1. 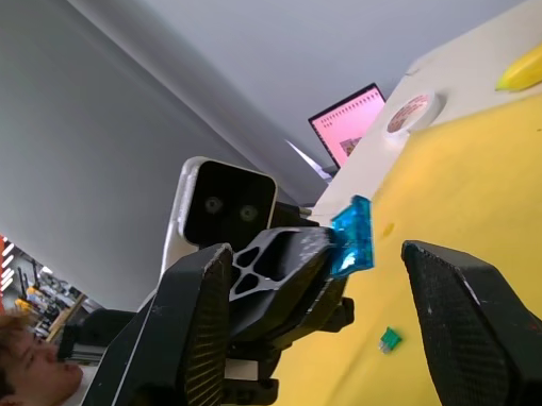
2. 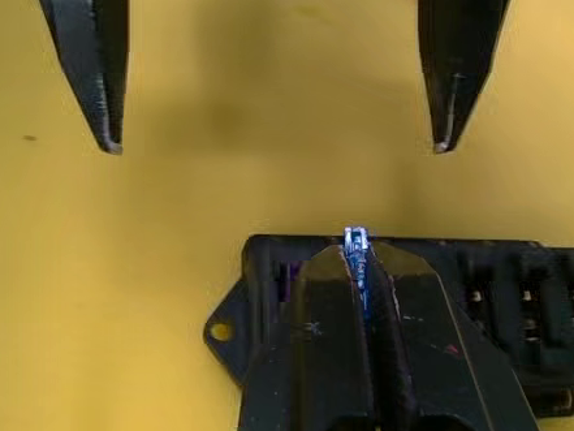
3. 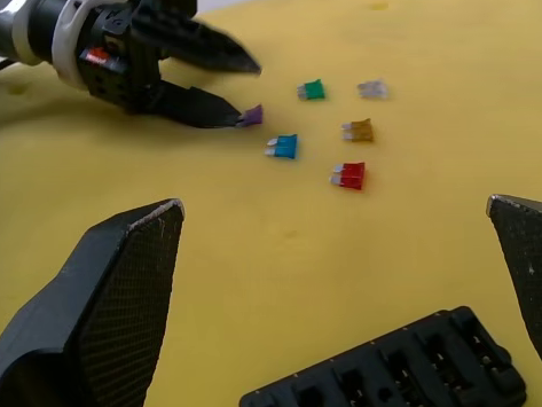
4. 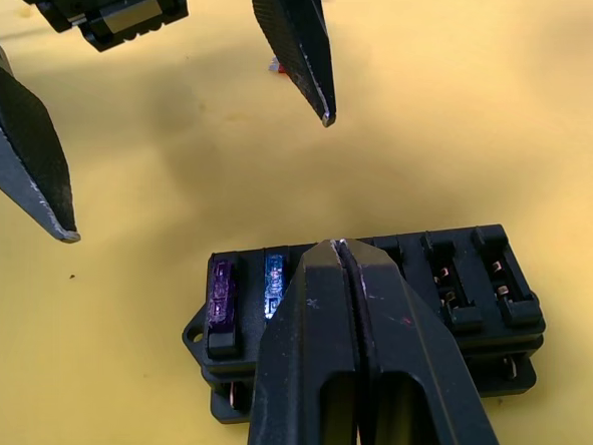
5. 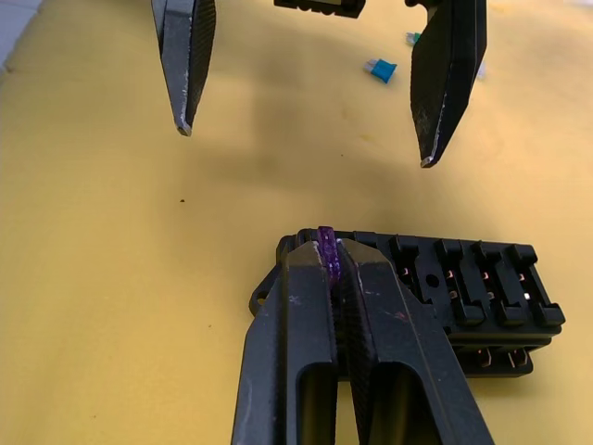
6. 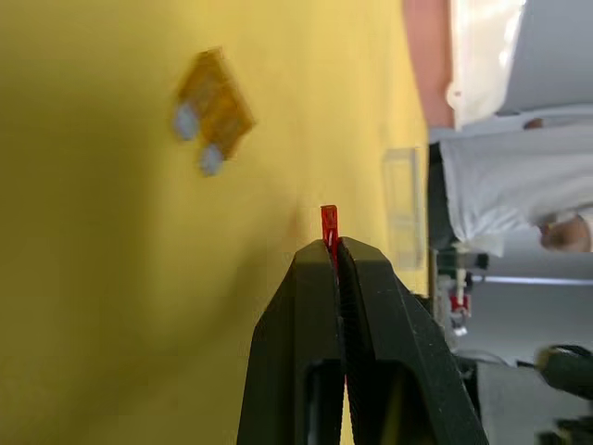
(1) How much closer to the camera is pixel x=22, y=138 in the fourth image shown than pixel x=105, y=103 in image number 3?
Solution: 21.7 centimetres.
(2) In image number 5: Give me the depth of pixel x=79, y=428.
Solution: Roughly 9.5 centimetres.
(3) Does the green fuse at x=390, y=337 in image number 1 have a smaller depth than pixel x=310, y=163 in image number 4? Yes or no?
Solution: No.
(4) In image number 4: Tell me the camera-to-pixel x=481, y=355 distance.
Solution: Roughly 10.2 centimetres.
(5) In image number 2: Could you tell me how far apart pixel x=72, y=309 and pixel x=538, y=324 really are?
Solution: Roughly 12.1 centimetres.
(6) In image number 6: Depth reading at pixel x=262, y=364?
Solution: Roughly 6.1 centimetres.
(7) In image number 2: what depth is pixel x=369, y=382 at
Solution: Roughly 6.0 centimetres.
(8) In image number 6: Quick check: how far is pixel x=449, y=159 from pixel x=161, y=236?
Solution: Roughly 99.2 centimetres.
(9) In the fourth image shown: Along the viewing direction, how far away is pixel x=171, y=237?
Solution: Roughly 14.7 centimetres.
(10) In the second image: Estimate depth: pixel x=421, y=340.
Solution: Roughly 6.5 centimetres.
